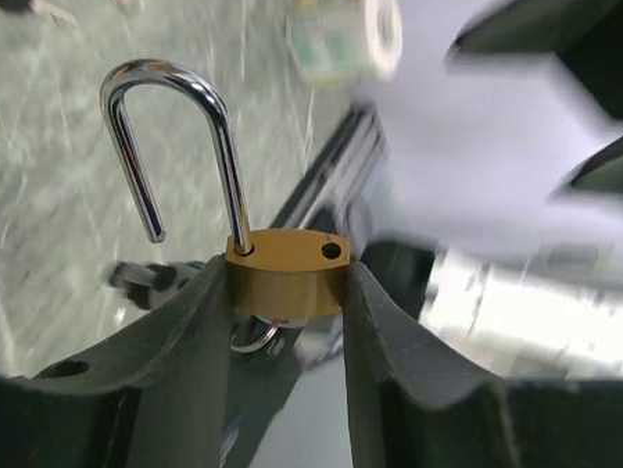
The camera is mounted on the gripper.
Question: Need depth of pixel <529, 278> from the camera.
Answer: approx. 0.500 m

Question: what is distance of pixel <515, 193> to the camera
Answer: approx. 0.774 m

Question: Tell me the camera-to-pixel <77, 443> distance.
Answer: approx. 0.052 m

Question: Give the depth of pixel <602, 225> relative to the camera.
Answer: approx. 0.760 m

